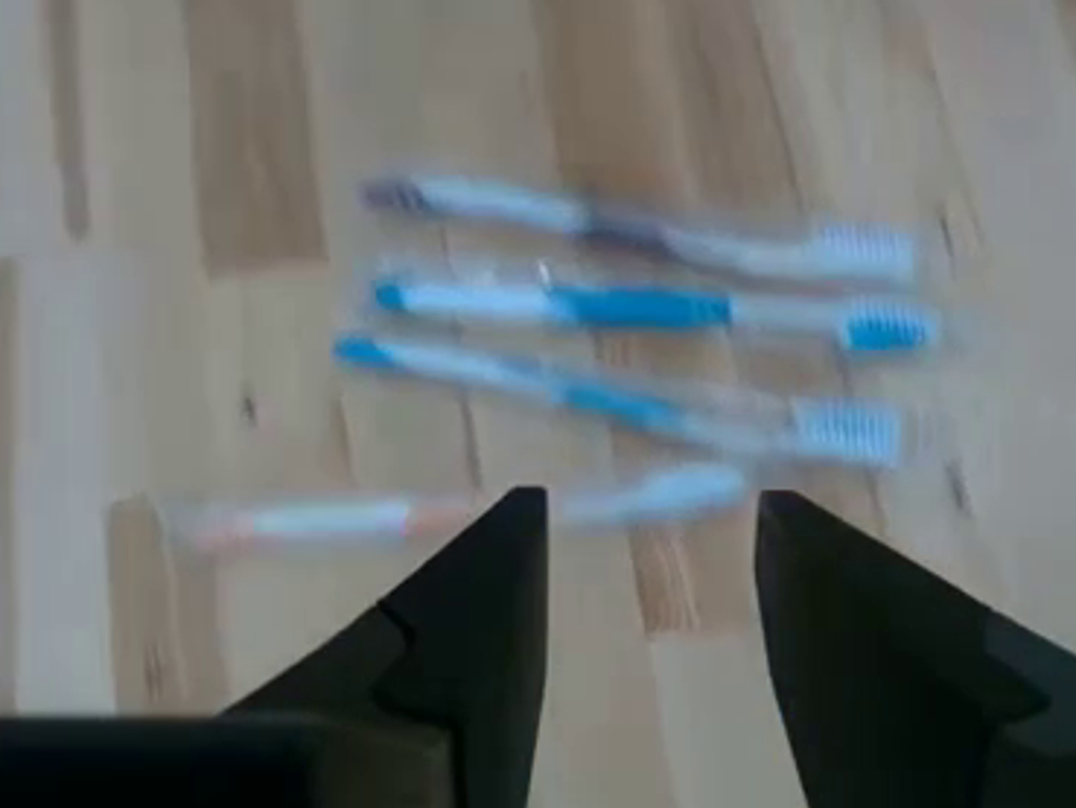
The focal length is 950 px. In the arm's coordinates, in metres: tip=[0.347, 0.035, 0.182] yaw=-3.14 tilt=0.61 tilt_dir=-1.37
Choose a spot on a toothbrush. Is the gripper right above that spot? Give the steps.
Toothbrush: at (844, 255)
Going straight down, the gripper lands at: (680, 571)
Gap right in the picture ≈ 0.056 m
Gap up in the picture ≈ 0.102 m
Picture right, in the arm's axes = (cos(yaw), sin(yaw)) = (cos(-3.14), sin(-3.14)) = (-1.000, -0.002)
Picture up, in the arm's axes = (-sin(yaw), cos(yaw)) = (0.002, -1.000)
Move = gap right × picture right + gap up × picture up = 0.056 × (-1.000, -0.002) + 0.102 × (0.002, -1.000) = (-0.056, -0.102) m
New position = tip + move = (0.347, 0.035) + (-0.056, -0.102) = (0.291, -0.067) m
Distance to move = √((-0.056)² + (-0.102)²) = 0.116 m
Lined up (within 0.02 m)? 0.116 ≥ 0.02, so no
